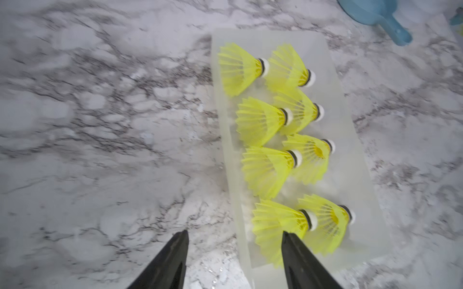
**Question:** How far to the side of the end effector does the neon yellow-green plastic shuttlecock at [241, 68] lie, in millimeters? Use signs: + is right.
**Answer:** 11

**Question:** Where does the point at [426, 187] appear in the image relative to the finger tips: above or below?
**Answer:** above

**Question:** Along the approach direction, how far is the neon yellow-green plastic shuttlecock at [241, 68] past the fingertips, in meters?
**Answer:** 0.167

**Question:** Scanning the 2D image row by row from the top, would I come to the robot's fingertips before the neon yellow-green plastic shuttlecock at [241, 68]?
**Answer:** no

